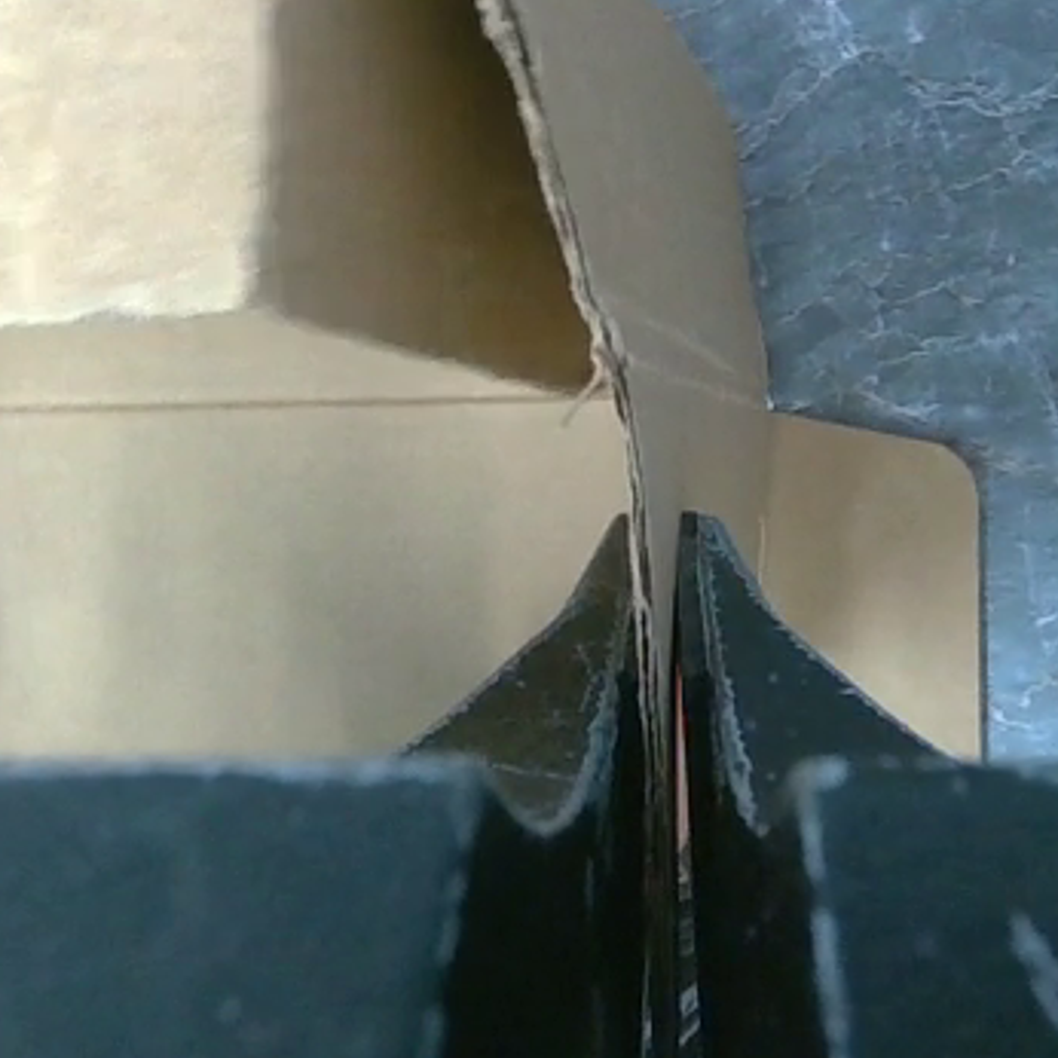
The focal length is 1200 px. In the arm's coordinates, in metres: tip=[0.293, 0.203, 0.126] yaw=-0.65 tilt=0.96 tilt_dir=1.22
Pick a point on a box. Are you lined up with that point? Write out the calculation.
Box: at (230, 209)
Where the gripper would land if lowered vertically: (874, 495)
Offset right in the picture ≈ -0.004 m
Offset up in the picture ≈ 0.031 m
Picture right, in the arm's axes = (cos(yaw), sin(yaw)) = (cos(-0.65), sin(-0.65)) = (0.796, -0.605)
Picture up, in the arm's axes = (-sin(yaw), cos(yaw)) = (0.605, 0.796)
Move = offset right * picture right + offset up * picture up = -0.004 * (0.796, -0.605) + 0.031 * (0.605, 0.796) = (0.016, 0.027) m
New position = tip + move = (0.293, 0.203) + (0.016, 0.027) = (0.309, 0.230) m
Distance to move = sqrt(0.016^2 + 0.027^2) = 0.031 m
Lined up (within 0.02 m)? 0.031 >= 0.02, so no
